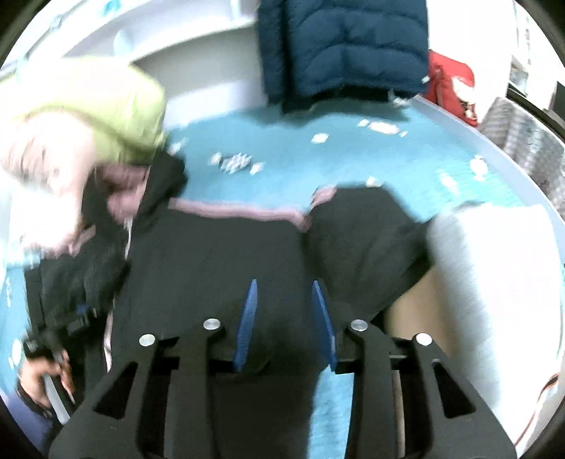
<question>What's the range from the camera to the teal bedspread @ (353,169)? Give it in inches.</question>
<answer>19.8 inches</answer>
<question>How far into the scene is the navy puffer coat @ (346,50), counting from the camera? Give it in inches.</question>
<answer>18.9 inches</answer>
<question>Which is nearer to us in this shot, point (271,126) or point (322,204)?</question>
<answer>Point (322,204)</answer>
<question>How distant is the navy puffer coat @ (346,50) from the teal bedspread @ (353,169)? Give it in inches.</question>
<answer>16.3 inches</answer>
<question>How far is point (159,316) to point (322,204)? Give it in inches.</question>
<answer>10.6 inches</answer>
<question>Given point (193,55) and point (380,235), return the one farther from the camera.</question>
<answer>Point (193,55)</answer>
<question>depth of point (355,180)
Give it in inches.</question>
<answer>18.7 inches</answer>
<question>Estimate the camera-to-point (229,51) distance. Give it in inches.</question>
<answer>25.1 inches</answer>
